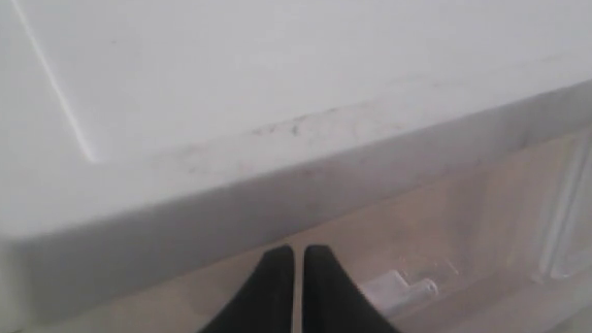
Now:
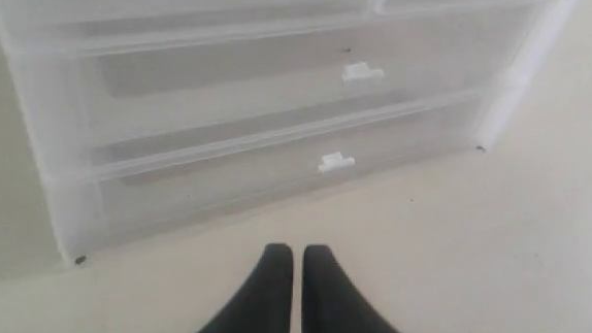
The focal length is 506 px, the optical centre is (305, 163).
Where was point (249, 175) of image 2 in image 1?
out of view
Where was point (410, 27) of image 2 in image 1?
[589, 273]
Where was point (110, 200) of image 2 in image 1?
out of view
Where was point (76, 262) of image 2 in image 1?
out of view
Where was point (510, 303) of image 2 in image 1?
out of view
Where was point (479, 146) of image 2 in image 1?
out of view
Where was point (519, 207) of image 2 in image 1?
out of view
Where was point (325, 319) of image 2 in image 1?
on the gripper
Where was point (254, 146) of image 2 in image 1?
out of view
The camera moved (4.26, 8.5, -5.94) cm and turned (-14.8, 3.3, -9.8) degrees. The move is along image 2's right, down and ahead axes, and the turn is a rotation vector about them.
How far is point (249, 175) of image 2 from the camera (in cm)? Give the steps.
In image 1: out of view, so can't triangulate
Depth by eye ≈ 33.6 cm
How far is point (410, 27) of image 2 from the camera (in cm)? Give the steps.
In image 1: (589, 273)
Lens distortion: small
With the camera's turn undone = (589, 273) rotated by (14.8, -3.3, 9.8) degrees = (533, 181)
Shift in y = 181 - 27 = 154 px
Pixels from centre = 181 - 163 = 18 px
Depth = (focal length × move down - pixels from centre × move ahead) / shift = (506 × 8.5 - 18 × (-5.94)) / 154 = (4301 - (-106.92)) / 154 = 4407.92 / 154 = 28.6 cm
